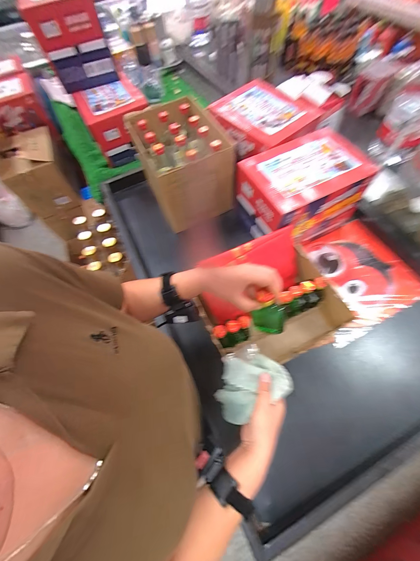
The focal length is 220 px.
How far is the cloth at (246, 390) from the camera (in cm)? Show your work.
Opposite edges: (217, 391), (292, 391)
Actual size ≈ 15.0 cm
Apparent size = 292 - 217 = 75 px
Depth = focal length * actual size / apparent size = 220 * 15.0 / 75 = 44.0 cm
